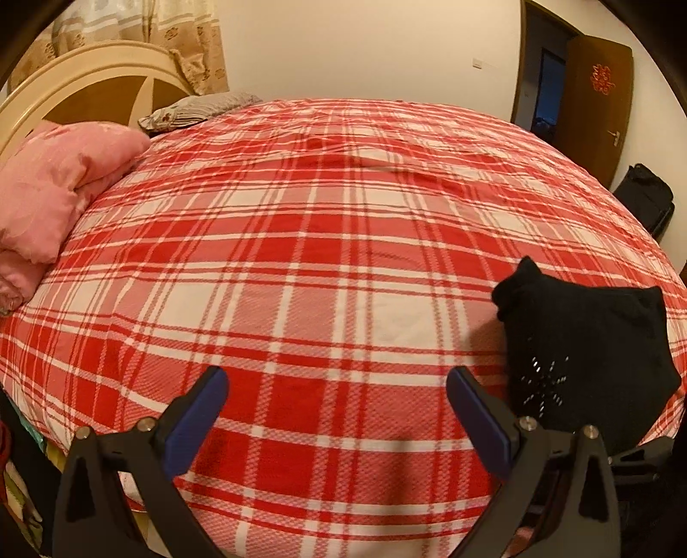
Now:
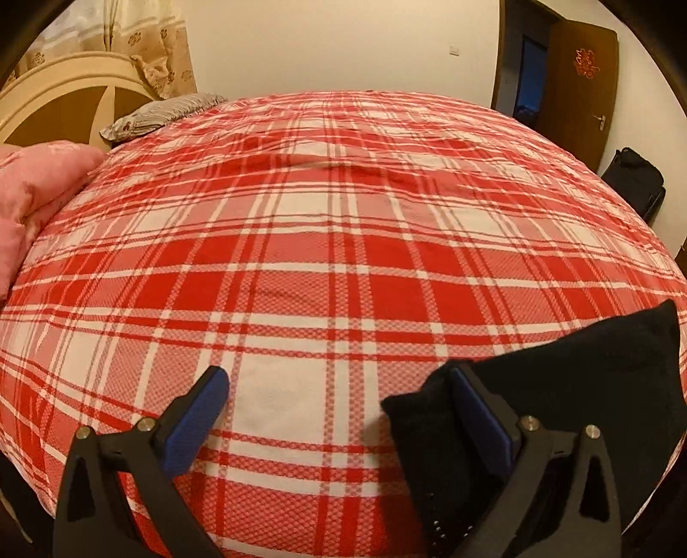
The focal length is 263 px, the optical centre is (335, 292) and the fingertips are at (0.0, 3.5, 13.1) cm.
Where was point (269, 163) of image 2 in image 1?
[344, 163]
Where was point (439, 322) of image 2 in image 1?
[494, 281]
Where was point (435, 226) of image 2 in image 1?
[481, 223]
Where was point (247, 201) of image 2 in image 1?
[336, 190]
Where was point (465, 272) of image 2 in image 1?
[505, 254]
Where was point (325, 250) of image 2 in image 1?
[413, 231]
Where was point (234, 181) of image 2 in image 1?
[316, 174]
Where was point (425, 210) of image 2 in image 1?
[472, 211]
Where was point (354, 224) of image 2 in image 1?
[428, 216]
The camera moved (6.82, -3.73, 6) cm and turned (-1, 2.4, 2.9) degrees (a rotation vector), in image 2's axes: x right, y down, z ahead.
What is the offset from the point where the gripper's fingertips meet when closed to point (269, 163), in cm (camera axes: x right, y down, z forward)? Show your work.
Same point in image 1: (344, 163)
Lens distortion: too large to triangulate
Depth by eye ~ 29.2 cm
Right of the camera ~ -8.2 cm
Down from the camera ~ -16.1 cm
From the fingertips = (right, down, depth) - fingertips = (-8.2, -16.1, 29.2) - (0.0, 3.5, 13.1) = (-8.2, -19.6, 16.1) cm
Between the fingers? no
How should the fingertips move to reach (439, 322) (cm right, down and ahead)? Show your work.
Same point in image 1: (494, 281)
Lens distortion: too large to triangulate
Depth by eye ~ 14.4 cm
Right of the camera ~ 6.1 cm
Down from the camera ~ 1.7 cm
From the fingertips = (right, down, depth) - fingertips = (6.1, 1.7, 14.4) - (0.0, 3.5, 13.1) = (6.1, -1.8, 1.3) cm
Between the fingers? no
